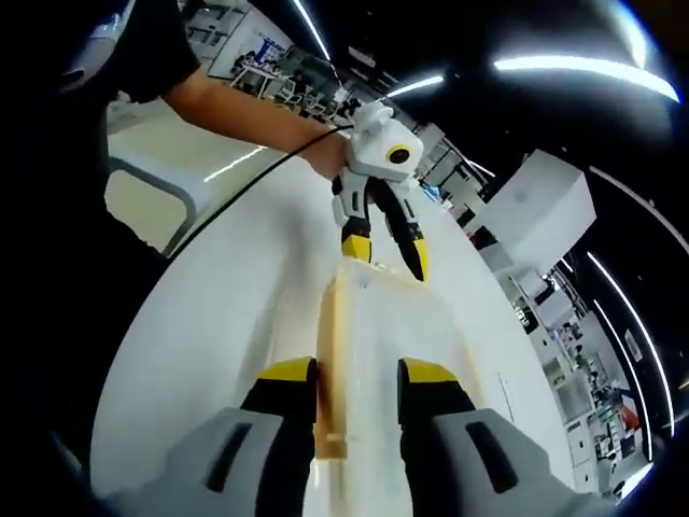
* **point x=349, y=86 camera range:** 194 inches
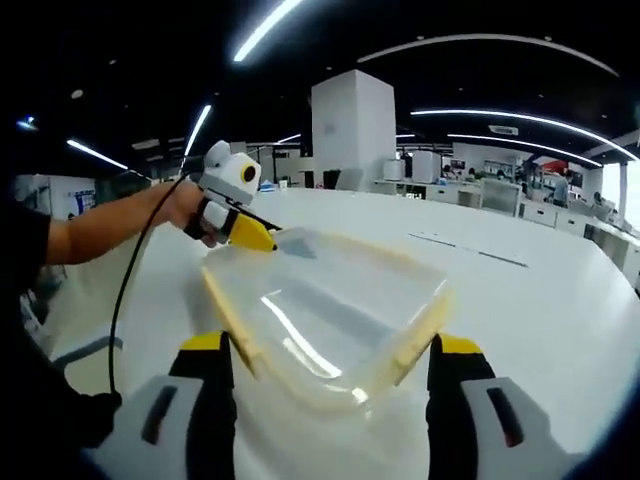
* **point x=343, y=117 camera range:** 111 inches
